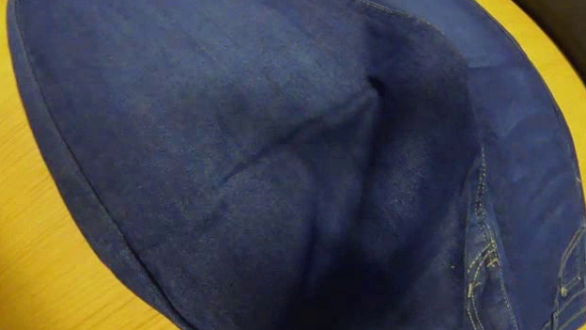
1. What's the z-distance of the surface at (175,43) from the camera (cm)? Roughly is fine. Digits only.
14
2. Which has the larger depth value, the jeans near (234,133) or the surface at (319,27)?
surface at (319,27)
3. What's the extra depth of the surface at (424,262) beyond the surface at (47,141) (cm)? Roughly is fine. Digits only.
3
